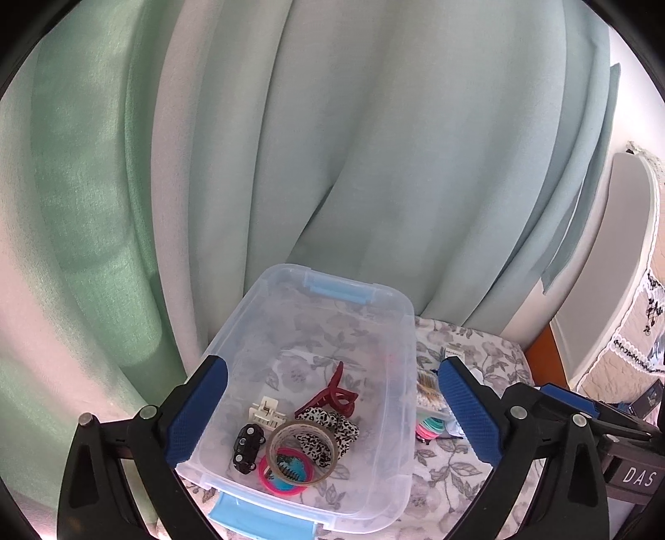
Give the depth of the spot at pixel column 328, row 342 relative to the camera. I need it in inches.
18.3
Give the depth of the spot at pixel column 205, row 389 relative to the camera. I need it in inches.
3.3
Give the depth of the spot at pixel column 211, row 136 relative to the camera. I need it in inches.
9.0
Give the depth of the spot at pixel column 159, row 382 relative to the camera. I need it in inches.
13.2
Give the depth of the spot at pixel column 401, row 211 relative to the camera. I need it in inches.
15.2
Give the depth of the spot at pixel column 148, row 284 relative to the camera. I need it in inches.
10.7
